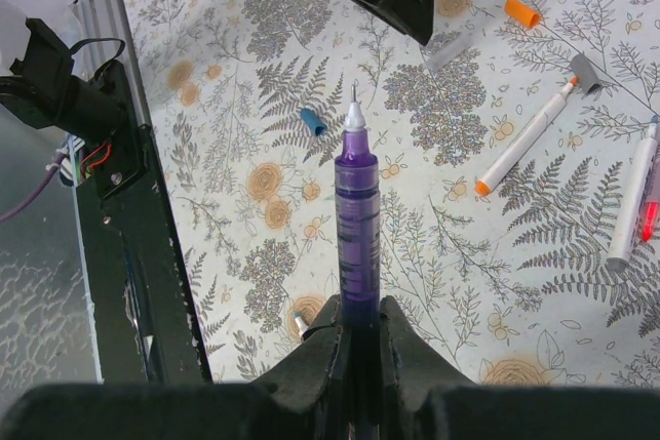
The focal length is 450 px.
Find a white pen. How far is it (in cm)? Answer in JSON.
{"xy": [634, 185], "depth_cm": 29.1}
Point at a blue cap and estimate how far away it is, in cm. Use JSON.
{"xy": [314, 123], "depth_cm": 41.5}
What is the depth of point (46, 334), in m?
0.500
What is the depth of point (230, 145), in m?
0.465
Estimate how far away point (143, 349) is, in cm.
43.5
